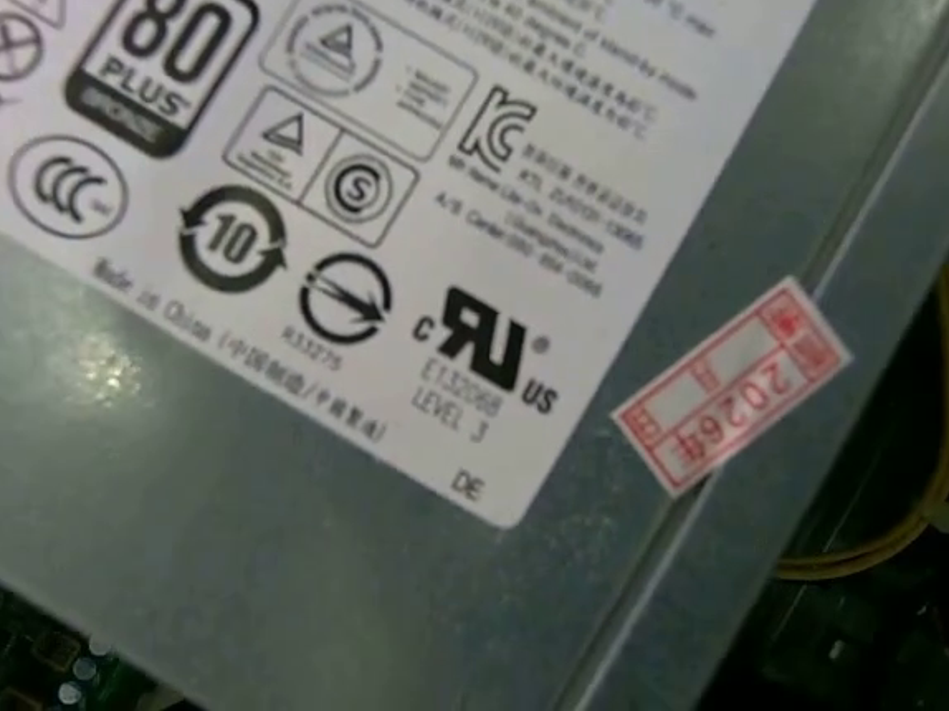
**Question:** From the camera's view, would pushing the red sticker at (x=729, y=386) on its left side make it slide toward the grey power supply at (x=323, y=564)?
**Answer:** no

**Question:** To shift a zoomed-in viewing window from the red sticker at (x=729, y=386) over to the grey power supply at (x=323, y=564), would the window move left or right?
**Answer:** left

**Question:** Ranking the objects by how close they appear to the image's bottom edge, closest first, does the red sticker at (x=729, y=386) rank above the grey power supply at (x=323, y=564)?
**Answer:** no

